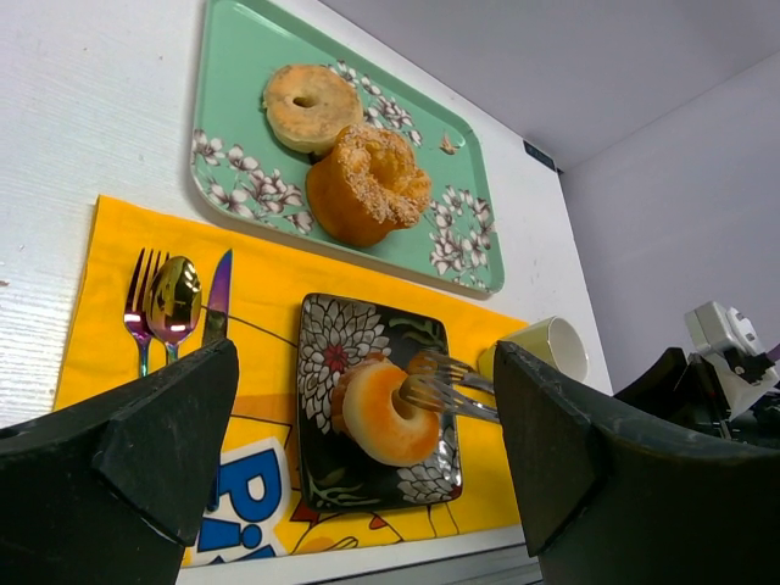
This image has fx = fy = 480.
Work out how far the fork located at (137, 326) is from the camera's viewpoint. I'd say 0.356 m.
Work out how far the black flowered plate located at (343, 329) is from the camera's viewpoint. I'd say 0.471 m.
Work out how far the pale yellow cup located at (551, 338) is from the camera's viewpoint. I'd say 0.547 m.
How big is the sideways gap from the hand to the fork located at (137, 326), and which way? About 0.178 m to the left, I think.
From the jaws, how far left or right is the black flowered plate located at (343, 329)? Just about 0.033 m to the left.
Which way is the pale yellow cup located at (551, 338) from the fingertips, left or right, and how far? 0.199 m to the right.
